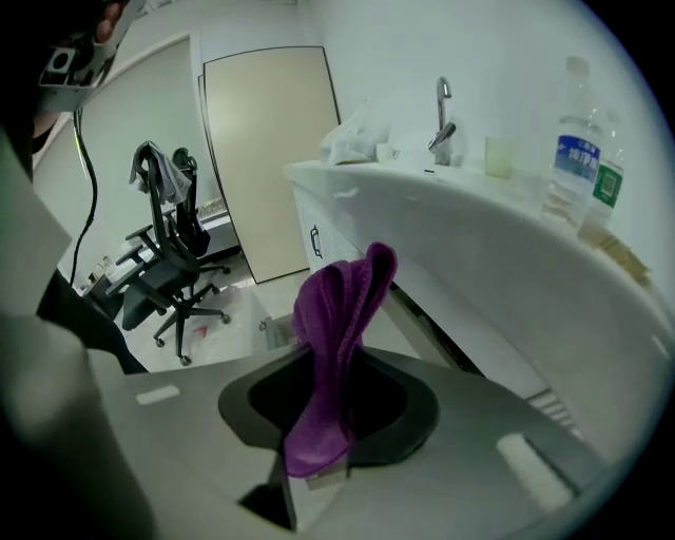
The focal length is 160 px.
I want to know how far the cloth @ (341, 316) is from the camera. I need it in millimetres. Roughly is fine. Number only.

92

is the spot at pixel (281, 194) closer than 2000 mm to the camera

Yep.

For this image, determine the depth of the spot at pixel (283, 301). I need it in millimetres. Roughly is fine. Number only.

1087

